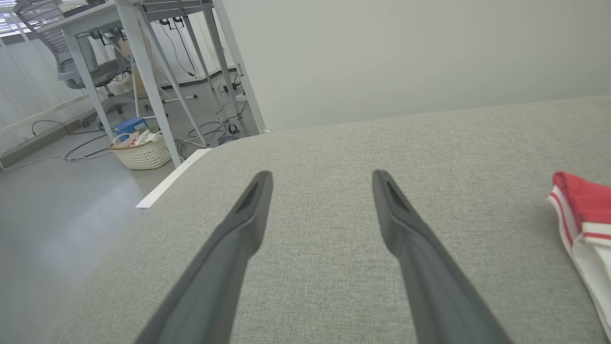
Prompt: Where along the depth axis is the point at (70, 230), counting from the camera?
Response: about 1222 millimetres

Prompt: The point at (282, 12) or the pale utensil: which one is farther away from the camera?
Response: No pale utensil in view, so I can't say.

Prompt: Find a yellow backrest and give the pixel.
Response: This photo doesn't show any yellow backrest.

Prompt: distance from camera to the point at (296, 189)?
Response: about 325 millimetres

